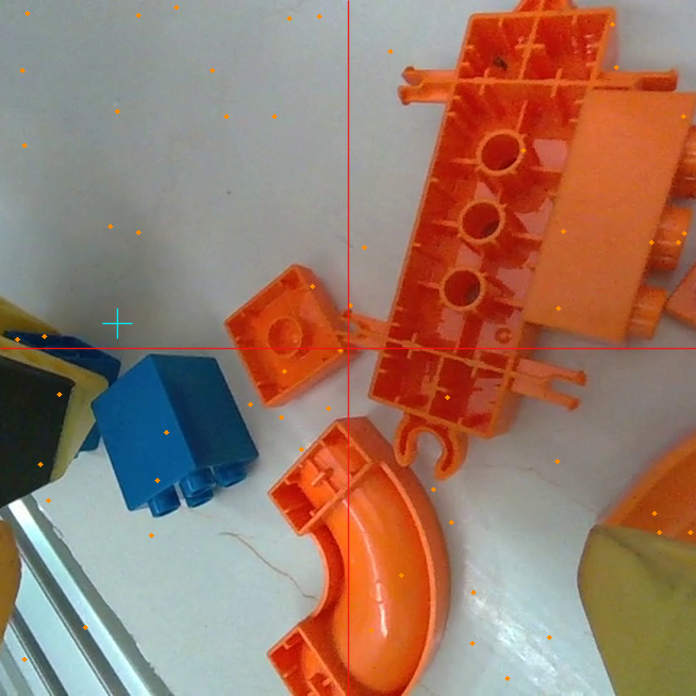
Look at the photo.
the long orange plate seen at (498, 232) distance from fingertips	0.082 meters.
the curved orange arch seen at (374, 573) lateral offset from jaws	0.020 meters to the right.
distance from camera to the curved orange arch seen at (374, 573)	0.151 meters.
